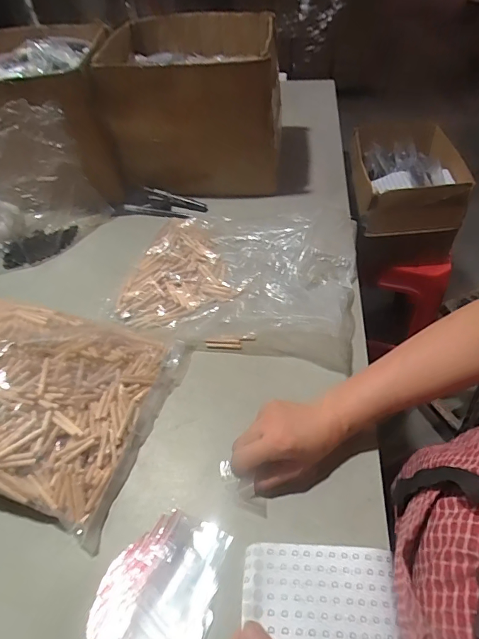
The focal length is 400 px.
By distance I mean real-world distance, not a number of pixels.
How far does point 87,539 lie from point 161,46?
3.292 ft

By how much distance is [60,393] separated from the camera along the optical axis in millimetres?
464

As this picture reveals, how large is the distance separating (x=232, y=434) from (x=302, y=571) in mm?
164

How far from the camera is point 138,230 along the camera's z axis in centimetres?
75.1

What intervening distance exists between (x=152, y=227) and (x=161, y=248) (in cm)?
9.8

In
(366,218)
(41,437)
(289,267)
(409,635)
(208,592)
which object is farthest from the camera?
(366,218)

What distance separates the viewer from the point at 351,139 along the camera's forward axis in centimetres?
116.5

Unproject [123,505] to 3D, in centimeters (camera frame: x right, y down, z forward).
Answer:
(-12.8, 20.6, 44.2)

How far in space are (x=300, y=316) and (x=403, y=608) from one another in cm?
30.7

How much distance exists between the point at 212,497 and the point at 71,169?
2.038 ft

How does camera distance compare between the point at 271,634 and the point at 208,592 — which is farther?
the point at 208,592

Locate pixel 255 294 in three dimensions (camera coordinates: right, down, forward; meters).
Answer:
(0.023, -0.037, 0.580)

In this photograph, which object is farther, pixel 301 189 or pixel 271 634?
pixel 301 189

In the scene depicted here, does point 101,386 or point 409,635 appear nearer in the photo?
point 409,635

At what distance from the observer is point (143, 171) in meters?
0.828

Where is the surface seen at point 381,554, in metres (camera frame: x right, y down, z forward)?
(0.136, 0.226, 0.383)

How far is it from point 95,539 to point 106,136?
0.696m

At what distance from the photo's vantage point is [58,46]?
0.814 m

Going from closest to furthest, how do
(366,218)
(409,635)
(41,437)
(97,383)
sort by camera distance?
(409,635) < (41,437) < (97,383) < (366,218)

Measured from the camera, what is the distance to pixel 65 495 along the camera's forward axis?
408mm

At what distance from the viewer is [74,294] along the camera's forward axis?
0.697 meters

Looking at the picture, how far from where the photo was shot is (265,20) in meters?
0.856

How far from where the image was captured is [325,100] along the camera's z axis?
1.302 metres
